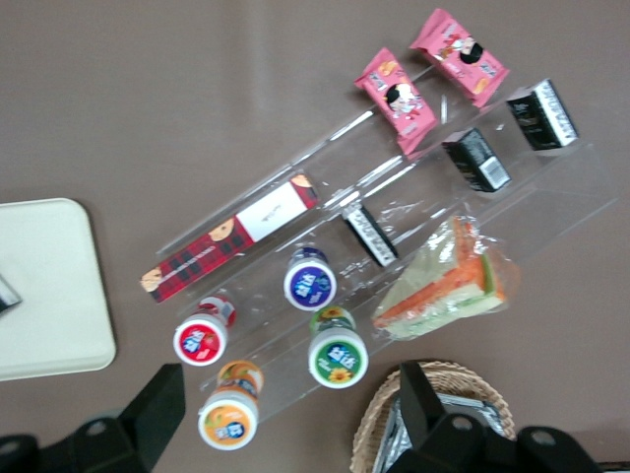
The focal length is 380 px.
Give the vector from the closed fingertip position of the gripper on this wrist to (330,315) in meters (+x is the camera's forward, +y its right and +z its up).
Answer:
(0.251, 0.021, -0.031)

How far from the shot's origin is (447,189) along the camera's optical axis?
564 mm

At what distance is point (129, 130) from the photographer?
531mm

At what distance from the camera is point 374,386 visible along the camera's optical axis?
2.016 ft

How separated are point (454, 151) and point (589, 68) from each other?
0.295 meters

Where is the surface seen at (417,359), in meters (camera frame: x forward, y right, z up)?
(0.610, 0.159, -0.197)

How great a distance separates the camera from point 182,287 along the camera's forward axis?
1.510ft

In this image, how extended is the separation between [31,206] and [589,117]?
82.1 cm

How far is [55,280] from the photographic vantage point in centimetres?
56.0

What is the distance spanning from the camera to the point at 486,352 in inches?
24.09

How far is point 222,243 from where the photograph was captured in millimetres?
451

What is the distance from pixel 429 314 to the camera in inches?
14.59

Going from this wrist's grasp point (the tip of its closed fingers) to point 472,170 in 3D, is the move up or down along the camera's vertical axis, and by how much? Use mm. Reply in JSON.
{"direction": "up", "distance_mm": 128}

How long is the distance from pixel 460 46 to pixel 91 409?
0.753 metres

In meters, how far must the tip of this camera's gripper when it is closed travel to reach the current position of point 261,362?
0.471

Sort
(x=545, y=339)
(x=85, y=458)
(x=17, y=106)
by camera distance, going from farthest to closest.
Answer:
(x=545, y=339)
(x=17, y=106)
(x=85, y=458)

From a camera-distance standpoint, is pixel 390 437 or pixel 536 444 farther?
pixel 390 437

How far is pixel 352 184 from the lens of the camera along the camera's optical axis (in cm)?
55.7

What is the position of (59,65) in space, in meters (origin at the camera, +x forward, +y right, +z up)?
(0.513, -0.355, 0.234)

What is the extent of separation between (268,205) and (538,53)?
444 mm

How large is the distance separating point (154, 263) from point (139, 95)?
241mm

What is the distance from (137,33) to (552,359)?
798 mm

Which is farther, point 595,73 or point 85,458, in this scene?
point 595,73

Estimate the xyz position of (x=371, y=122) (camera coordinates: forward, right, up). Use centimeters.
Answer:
(54.2, 7.5, 16.4)

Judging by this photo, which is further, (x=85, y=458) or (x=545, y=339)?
(x=545, y=339)

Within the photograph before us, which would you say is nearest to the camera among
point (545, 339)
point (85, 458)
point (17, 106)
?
point (85, 458)

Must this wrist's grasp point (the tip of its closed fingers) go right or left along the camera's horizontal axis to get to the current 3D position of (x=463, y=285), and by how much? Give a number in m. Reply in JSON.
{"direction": "right", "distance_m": 0.135}
